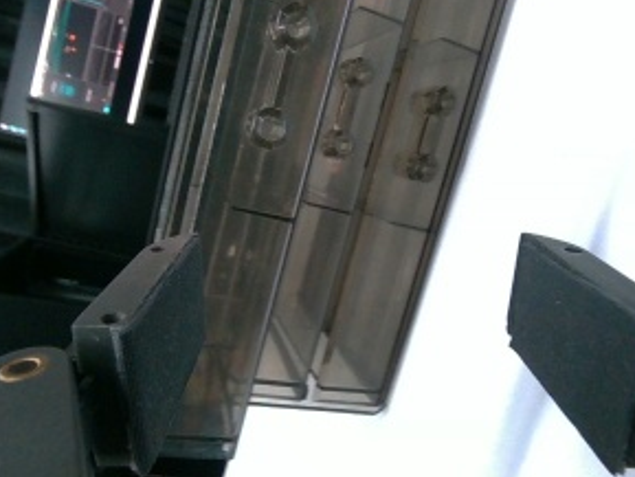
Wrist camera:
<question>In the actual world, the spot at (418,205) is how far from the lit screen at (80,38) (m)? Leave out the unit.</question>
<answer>1.501</answer>
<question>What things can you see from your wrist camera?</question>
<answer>I can see my two dark gripper fingers, some smoky see-through plastic cases or drawers, a bright white surface and a lit screen in the corner.</answer>
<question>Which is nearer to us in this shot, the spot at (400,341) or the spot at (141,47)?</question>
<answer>spot at (400,341)</answer>
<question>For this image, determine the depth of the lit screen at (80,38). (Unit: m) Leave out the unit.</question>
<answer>1.372</answer>
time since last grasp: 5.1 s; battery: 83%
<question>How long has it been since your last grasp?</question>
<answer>It has been 5.1 seconds since my last grasp.</answer>
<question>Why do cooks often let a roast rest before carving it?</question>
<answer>Resting lets the juices settle back into the meat, so less runs out when it is cut.</answer>
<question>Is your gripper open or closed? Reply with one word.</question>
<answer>Open</answer>
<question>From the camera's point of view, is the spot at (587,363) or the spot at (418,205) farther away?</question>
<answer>spot at (418,205)</answer>
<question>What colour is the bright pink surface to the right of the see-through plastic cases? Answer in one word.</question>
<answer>White</answer>
